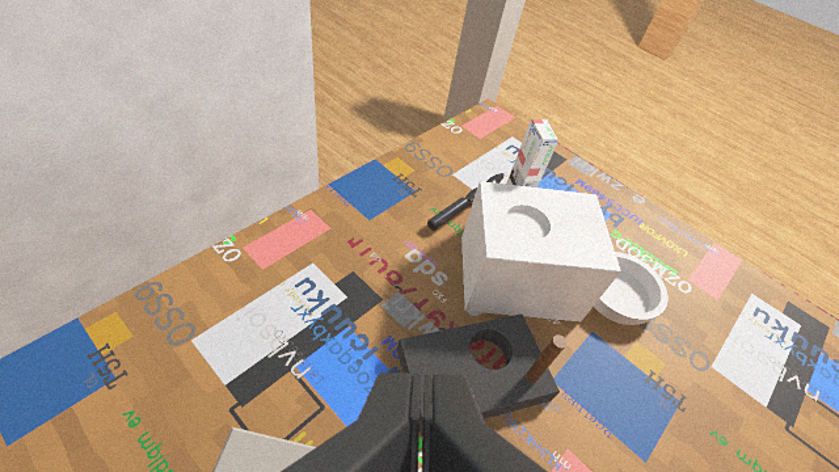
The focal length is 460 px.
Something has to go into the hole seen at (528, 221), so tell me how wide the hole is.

29 millimetres

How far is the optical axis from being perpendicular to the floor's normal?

49°

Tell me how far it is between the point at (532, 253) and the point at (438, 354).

82 millimetres

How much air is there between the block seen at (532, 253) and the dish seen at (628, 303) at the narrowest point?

5 millimetres

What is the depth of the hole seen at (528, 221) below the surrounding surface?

5 millimetres

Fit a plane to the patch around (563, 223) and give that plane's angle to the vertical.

90°

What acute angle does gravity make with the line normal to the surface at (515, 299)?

90°

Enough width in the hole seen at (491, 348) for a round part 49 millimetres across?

nope

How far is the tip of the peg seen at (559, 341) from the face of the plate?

46 millimetres

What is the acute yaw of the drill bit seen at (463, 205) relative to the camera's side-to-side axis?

46°

